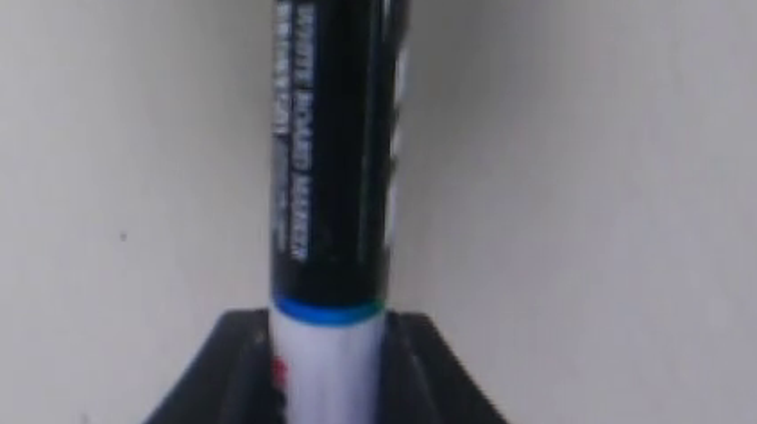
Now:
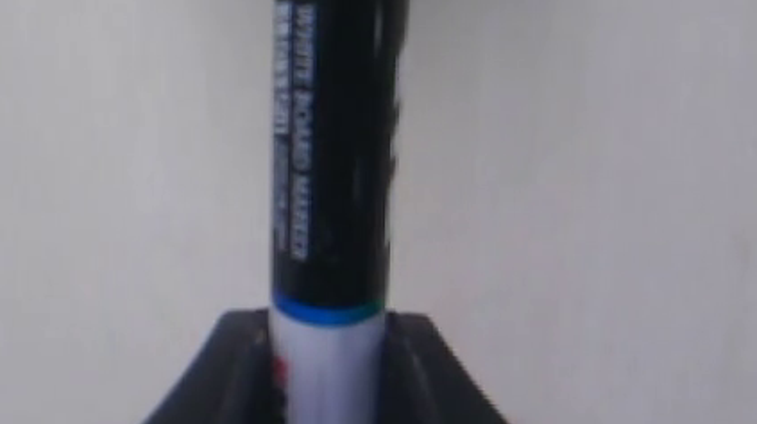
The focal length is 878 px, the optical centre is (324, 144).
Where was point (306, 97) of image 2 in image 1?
moved
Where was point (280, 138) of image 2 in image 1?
moved
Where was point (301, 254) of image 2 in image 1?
moved
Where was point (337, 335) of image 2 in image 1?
moved
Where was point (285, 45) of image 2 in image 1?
moved
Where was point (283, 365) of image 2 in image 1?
moved
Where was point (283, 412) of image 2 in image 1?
moved
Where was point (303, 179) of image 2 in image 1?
moved
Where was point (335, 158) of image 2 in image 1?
moved
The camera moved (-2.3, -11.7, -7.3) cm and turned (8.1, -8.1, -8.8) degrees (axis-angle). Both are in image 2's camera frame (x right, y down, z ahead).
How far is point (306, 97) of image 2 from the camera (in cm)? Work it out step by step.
In image 1: it moved, so can't triangulate
Depth by eye: about 8.9 cm
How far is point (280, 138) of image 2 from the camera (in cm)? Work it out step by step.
In image 1: it moved, so can't triangulate
Depth by eye: about 9.3 cm
